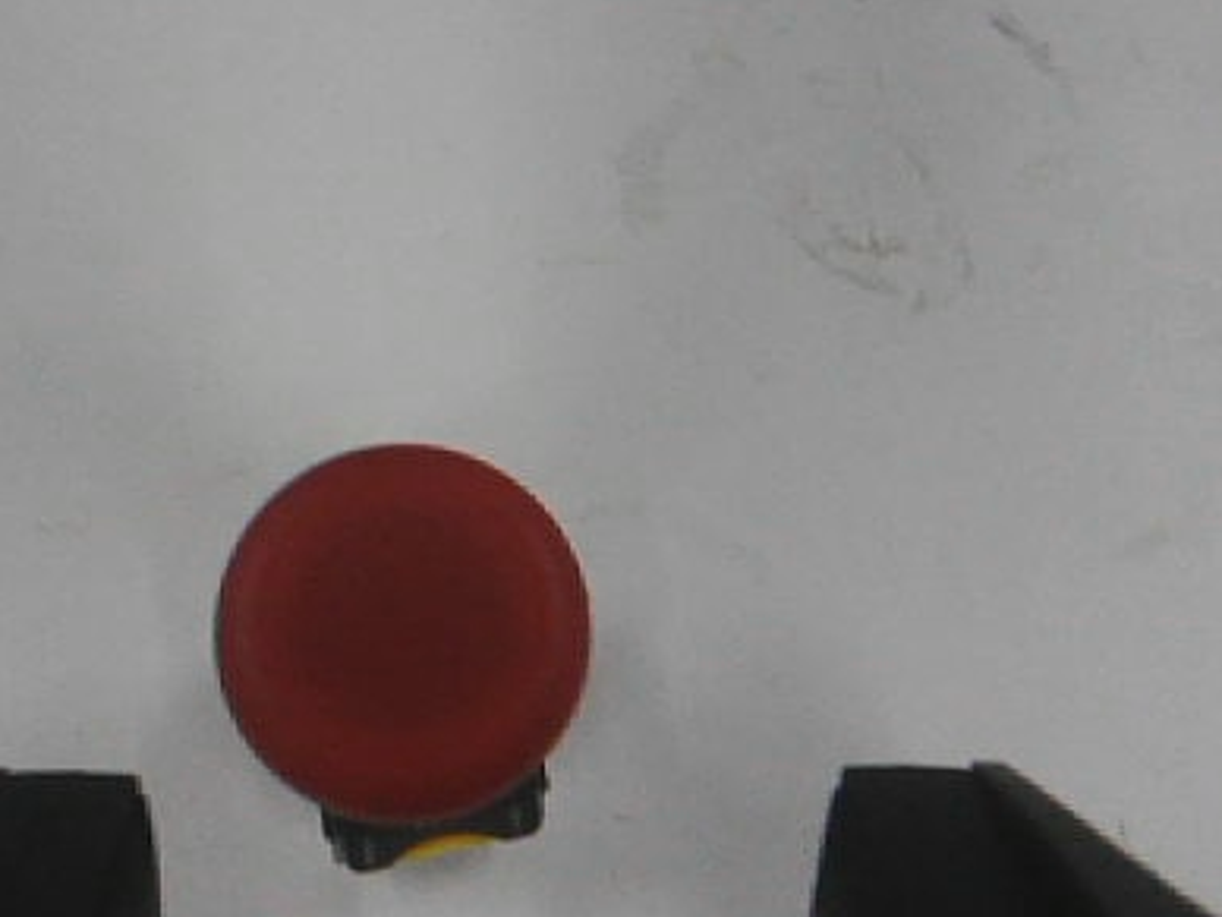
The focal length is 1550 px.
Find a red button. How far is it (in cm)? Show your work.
Position in the image: (401, 619)
Endpoints: (403, 445), (403, 820)
Size in pixels = 820 − 445 = 375 px
Actual size ≈ 3.9 cm
Depth = focal length × actual size ÷ size in pixels = 1550 × 3.9 ÷ 375 = 16.1 cm
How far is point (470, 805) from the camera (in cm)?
15.7
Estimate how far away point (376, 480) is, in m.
0.165
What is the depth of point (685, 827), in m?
0.225
